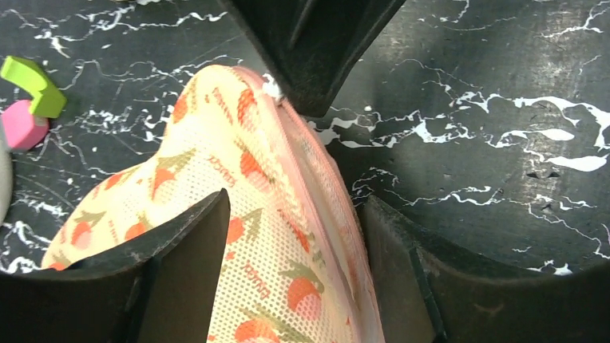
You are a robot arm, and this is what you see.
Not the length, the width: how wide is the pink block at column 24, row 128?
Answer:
The pink block at column 24, row 128 is approximately 4.7 centimetres in width.
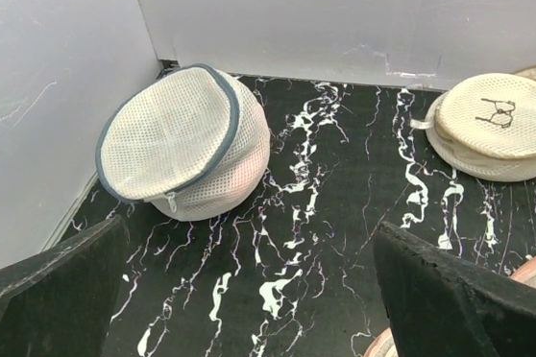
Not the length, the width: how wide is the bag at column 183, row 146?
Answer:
The bag at column 183, row 146 is approximately 17.8 centimetres in width.
